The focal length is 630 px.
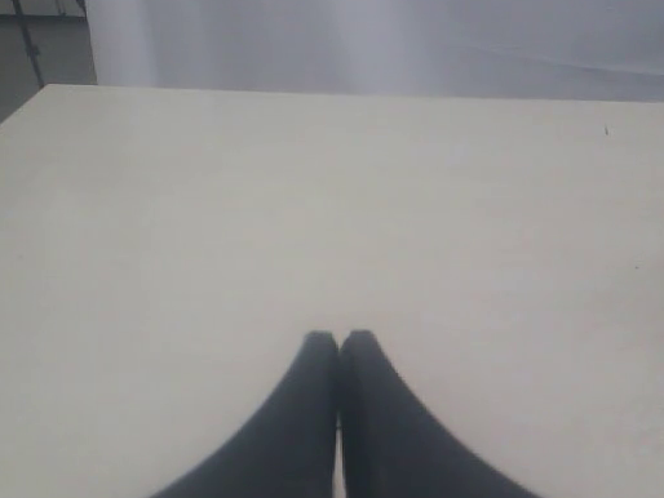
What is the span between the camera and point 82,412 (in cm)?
33.8

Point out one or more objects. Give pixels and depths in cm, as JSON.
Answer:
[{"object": "desk", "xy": [193, 225], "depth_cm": 47.2}]

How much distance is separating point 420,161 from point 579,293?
195 mm

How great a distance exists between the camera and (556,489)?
0.29 m

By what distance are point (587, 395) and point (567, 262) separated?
11.6cm

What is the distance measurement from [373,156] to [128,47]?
1.543 feet

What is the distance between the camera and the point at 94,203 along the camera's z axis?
0.50 metres

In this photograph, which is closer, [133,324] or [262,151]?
[133,324]

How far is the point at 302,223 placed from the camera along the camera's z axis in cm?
47.1

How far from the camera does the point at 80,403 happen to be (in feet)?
1.12

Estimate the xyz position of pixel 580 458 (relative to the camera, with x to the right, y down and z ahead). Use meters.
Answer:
(0.118, 0.099, 0.306)

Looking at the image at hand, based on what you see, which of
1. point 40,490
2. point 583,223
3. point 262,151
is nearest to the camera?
point 40,490

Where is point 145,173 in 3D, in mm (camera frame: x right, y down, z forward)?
(-156, -64, 535)

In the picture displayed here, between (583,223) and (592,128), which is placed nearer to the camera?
(583,223)

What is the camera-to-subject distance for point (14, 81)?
2.73m

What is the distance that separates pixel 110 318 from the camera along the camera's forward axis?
1.293 ft

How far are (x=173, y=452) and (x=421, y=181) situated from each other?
297mm

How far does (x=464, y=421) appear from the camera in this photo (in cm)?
32.6
